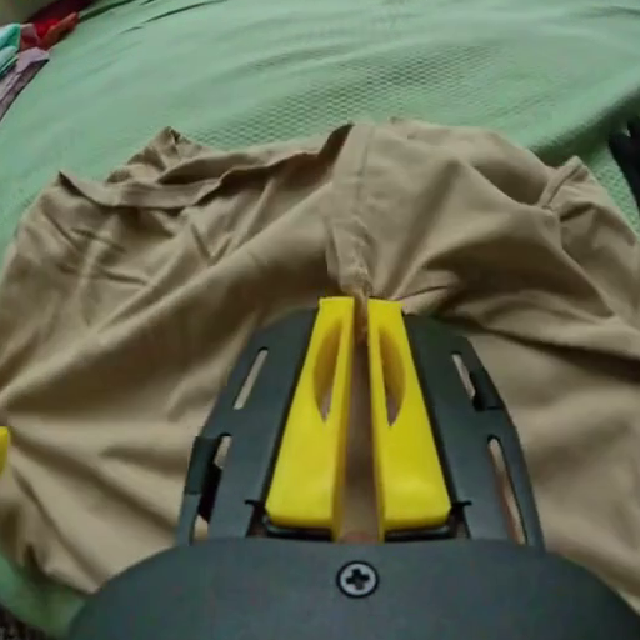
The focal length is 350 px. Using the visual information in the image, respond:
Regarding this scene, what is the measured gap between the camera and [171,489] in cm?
23.0

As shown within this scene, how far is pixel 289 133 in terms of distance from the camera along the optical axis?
33.5cm

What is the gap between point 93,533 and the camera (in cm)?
23.0

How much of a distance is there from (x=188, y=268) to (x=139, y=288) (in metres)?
0.044

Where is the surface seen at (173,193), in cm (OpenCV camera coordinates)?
(-13.3, -11.1, 28.8)

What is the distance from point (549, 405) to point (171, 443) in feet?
0.868

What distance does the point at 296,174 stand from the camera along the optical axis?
28.1 cm

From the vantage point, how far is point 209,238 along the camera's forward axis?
0.904 ft

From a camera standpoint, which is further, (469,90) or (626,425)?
(469,90)

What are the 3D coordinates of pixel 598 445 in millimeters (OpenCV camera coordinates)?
(187, 88, 180)

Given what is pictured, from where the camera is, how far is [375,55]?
361 millimetres

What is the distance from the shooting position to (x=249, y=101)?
0.360m

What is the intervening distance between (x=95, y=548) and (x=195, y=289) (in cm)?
23.5

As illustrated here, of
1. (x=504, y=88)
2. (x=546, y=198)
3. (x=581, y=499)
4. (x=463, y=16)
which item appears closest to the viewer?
(x=581, y=499)

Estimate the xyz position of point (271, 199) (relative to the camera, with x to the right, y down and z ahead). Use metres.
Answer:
(-0.042, -0.100, 0.280)

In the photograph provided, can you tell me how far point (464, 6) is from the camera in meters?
0.427

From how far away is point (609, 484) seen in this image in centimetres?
16.7

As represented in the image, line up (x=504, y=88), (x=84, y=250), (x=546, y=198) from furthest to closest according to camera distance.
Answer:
(x=504, y=88) → (x=84, y=250) → (x=546, y=198)

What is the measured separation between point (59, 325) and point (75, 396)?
63 millimetres

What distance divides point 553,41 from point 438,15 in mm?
188

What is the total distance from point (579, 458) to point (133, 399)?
33.1 cm

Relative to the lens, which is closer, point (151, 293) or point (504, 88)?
point (151, 293)

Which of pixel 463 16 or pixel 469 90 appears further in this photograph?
pixel 463 16
